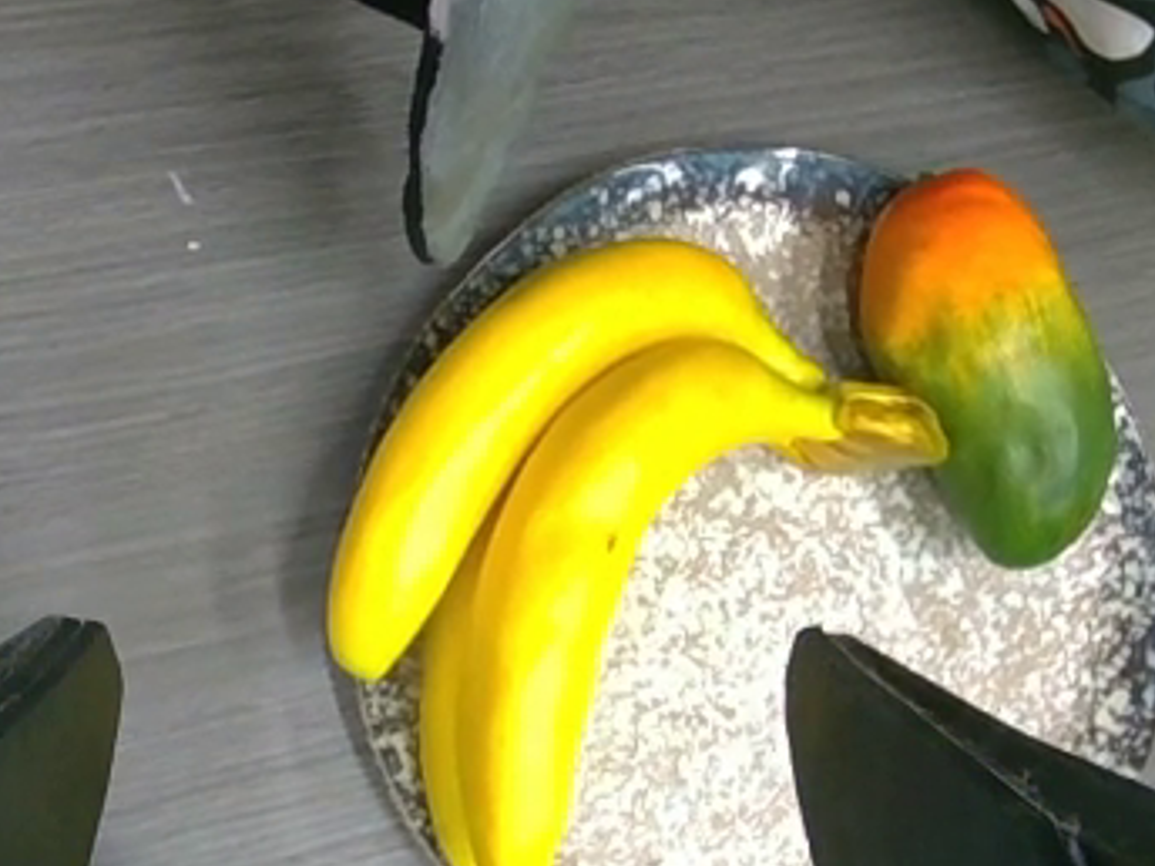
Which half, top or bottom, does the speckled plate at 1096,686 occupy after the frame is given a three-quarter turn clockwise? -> Top
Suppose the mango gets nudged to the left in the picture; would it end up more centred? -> Yes
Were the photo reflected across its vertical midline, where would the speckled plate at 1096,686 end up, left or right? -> Left
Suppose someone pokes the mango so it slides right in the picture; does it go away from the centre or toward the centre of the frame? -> Away from the centre
